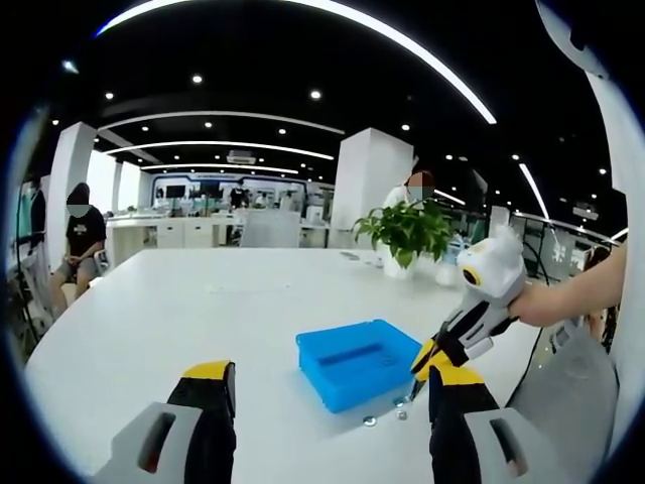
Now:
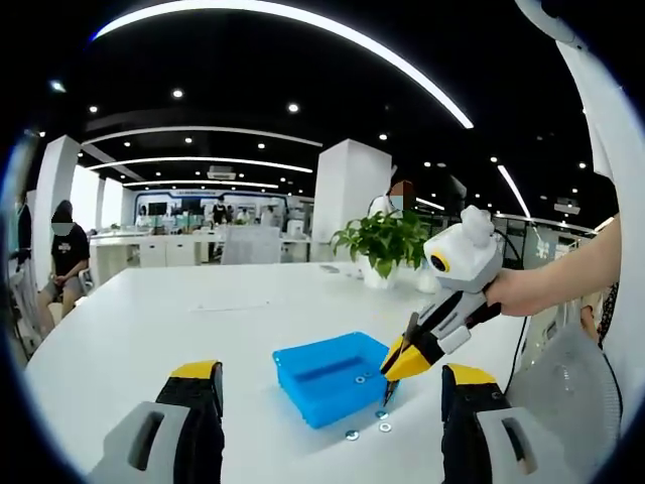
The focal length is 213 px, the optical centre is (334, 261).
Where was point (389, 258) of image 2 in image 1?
[410, 249]
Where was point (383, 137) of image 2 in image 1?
[405, 128]
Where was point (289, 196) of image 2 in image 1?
[309, 182]
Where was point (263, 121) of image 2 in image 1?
[284, 107]
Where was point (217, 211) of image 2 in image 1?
[235, 194]
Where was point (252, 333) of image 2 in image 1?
[273, 315]
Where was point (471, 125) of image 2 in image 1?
[494, 121]
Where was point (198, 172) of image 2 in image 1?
[217, 156]
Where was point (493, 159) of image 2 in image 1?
[515, 157]
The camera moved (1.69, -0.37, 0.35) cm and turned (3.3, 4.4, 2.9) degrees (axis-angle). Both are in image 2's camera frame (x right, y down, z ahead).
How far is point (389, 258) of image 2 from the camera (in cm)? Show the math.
In image 1: (410, 249)
Lens distortion: small
Corrected for the turn = (410, 249) rotated by (-3.3, -4.4, -2.9) degrees = (392, 258)
Parallax in x = 392 - 389 = 3 px, too small to triangulate
Depth by eye ≈ 75.5 cm
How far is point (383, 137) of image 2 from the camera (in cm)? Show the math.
In image 1: (405, 128)
Lens distortion: too large to triangulate
Depth by eye ≈ 311.9 cm
